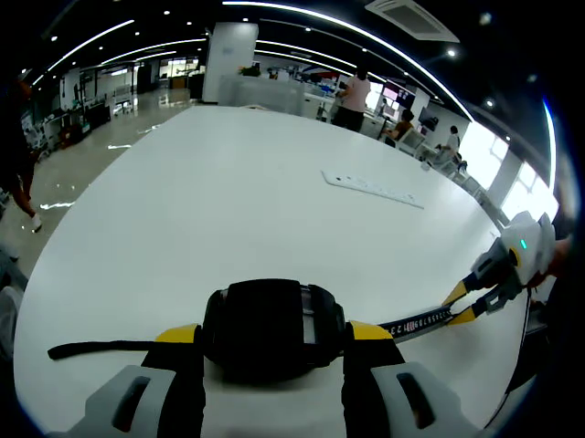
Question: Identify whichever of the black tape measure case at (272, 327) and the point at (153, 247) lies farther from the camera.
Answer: The point at (153, 247)

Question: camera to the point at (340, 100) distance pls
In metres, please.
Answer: 2.375m

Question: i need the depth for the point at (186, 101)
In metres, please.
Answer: 3.629m

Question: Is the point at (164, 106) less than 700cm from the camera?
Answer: Yes

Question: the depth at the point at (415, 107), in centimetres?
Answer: 267.3cm

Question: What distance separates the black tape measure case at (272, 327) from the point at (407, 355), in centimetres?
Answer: 18.3cm

